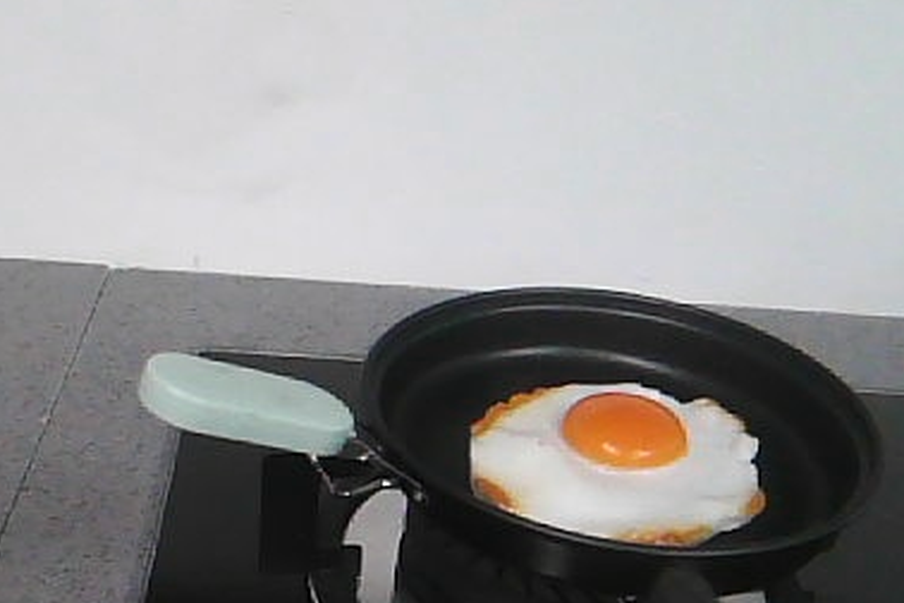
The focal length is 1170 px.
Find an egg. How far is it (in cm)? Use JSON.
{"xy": [613, 463], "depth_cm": 37.8}
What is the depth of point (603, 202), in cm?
64.0
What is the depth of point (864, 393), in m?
0.586
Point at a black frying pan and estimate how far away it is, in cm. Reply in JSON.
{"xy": [474, 350], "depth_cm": 45.3}
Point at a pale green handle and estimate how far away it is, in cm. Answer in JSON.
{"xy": [214, 398], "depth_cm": 32.1}
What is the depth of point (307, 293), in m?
0.655
